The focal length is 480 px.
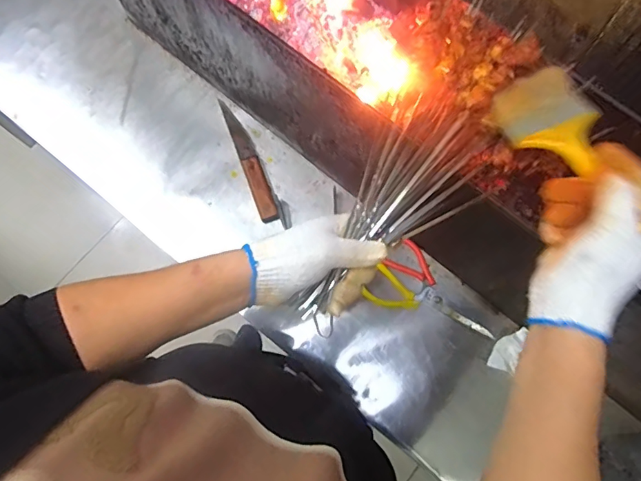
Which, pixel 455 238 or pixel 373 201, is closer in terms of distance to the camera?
pixel 373 201

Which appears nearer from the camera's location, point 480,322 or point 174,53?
point 480,322

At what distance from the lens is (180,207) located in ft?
2.55

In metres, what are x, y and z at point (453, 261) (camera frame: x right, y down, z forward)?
(0.209, 0.033, 0.752)

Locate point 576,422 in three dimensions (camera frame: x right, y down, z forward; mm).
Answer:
(191, 135, 358)

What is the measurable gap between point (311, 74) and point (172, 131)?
34.3cm

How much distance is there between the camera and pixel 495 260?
0.71 metres

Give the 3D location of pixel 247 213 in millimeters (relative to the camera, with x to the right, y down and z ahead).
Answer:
(-117, -42, 765)

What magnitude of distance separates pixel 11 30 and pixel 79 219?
129.3 cm

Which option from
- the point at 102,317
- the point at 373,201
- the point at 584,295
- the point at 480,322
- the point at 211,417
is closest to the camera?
the point at 211,417

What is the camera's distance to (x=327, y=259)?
0.44 m

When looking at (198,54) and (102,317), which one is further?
(198,54)

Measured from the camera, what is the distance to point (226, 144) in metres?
0.79

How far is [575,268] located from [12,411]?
38.8 cm

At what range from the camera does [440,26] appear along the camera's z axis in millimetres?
496

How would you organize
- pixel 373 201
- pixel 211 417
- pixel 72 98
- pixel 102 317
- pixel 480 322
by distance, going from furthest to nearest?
pixel 72 98 → pixel 480 322 → pixel 373 201 → pixel 102 317 → pixel 211 417

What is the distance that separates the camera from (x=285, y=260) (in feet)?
1.44

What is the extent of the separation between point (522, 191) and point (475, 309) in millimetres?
209

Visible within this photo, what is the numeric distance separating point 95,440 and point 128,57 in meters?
0.75

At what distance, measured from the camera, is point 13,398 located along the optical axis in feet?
0.91

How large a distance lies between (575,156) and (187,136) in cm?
59.4

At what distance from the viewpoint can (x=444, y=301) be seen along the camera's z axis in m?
0.73

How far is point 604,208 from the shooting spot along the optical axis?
14.55 inches
